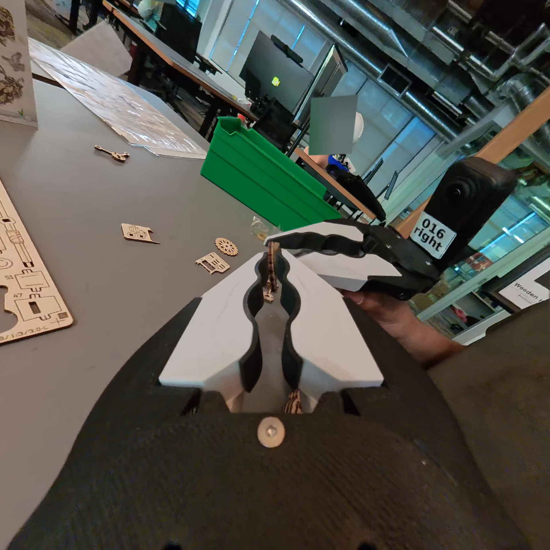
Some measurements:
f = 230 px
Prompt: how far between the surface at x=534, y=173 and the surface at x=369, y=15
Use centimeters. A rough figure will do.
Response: 381 centimeters

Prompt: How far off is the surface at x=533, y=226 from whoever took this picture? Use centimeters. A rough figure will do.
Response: 423 centimeters

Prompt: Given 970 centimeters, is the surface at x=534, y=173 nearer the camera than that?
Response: yes

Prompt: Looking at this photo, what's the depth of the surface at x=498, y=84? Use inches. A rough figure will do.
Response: 124 inches

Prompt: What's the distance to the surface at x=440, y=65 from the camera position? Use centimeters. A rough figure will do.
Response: 378 centimeters

